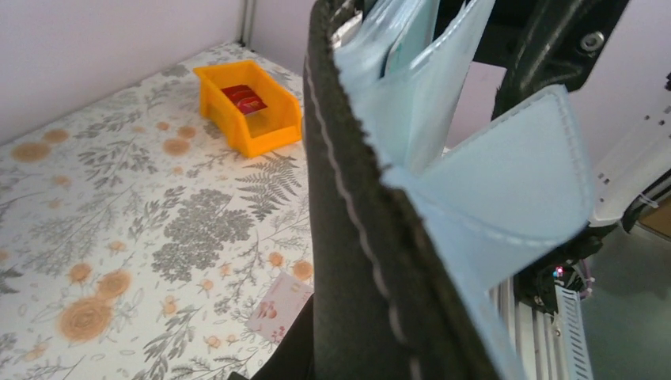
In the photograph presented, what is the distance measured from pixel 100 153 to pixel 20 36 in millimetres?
163

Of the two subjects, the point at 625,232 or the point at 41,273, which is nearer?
the point at 41,273

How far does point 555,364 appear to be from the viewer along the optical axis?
47.8 cm

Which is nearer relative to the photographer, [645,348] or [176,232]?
[176,232]

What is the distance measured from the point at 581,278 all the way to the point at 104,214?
76.4cm

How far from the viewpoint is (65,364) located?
1.048 ft

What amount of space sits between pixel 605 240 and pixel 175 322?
0.83 meters

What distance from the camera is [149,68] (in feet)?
2.09

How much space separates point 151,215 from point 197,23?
0.46m

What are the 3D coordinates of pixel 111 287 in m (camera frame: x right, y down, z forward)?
(-0.249, 0.109, 0.376)

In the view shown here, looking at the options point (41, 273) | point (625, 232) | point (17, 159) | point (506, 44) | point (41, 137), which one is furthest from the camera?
point (625, 232)

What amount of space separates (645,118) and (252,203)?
52.5cm

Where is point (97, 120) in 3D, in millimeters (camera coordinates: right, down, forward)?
(-375, -107, 531)

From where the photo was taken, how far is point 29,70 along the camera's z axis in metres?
0.45

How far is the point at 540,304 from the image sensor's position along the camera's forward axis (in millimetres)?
533

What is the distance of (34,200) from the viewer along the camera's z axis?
41.6cm

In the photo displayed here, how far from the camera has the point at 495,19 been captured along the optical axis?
0.504ft

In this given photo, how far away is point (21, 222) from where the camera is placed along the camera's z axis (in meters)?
0.39

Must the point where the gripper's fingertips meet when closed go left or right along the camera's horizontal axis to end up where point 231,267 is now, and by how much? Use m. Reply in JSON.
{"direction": "left", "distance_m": 0.136}

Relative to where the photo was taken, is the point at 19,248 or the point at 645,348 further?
the point at 645,348

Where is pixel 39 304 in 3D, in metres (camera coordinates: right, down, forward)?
(-0.303, 0.118, 0.346)

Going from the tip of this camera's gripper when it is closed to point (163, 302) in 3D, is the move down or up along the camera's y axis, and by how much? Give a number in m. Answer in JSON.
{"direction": "down", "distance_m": 0.093}

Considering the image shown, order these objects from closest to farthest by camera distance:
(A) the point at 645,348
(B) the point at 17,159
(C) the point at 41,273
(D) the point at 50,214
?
(C) the point at 41,273 → (D) the point at 50,214 → (B) the point at 17,159 → (A) the point at 645,348

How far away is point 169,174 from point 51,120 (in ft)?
0.65

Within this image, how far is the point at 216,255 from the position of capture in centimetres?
44.1

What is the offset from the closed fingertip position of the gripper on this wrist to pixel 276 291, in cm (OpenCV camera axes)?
(-7.8, 9.5, 33.7)

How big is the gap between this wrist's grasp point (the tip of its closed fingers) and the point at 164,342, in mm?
343
